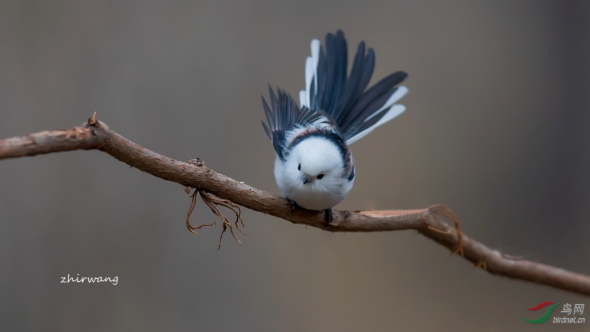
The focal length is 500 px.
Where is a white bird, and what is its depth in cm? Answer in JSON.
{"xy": [327, 122], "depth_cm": 26.6}
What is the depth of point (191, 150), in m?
0.352
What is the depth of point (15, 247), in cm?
29.7
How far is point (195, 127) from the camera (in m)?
0.356
